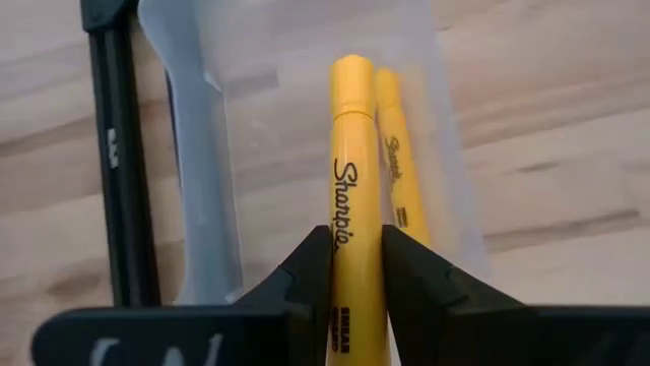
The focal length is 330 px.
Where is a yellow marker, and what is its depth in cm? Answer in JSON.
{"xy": [358, 321], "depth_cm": 8.8}
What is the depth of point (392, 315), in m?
0.087
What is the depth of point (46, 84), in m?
0.257
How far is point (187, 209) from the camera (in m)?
0.210
